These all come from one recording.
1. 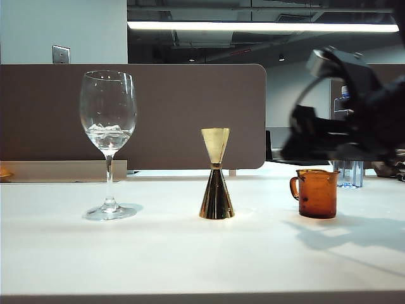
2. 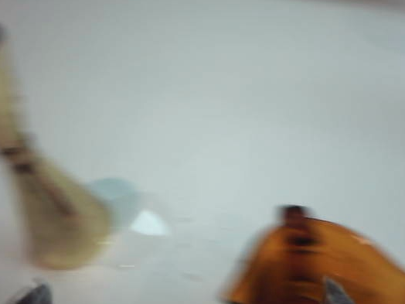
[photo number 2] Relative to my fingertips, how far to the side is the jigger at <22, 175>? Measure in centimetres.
Seen from the wrist camera, the jigger at <22, 175> is offset from the fingertips by 8.5 cm to the left.
